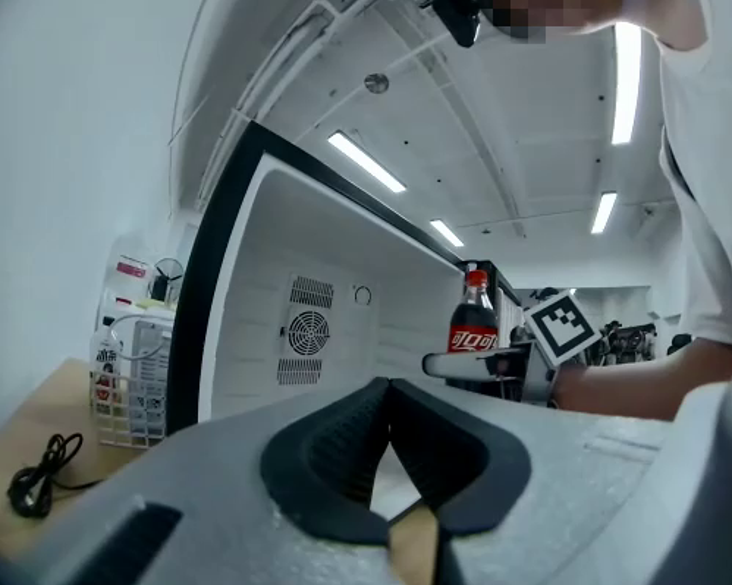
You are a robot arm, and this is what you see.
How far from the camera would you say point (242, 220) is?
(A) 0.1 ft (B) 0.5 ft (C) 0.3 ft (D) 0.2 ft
B
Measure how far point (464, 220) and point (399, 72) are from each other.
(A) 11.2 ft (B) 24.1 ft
A
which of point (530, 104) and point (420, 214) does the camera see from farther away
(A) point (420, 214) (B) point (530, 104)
A
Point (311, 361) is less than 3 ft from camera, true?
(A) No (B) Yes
B
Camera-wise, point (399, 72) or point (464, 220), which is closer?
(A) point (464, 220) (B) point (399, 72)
B
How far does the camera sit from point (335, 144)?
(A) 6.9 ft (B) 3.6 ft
A
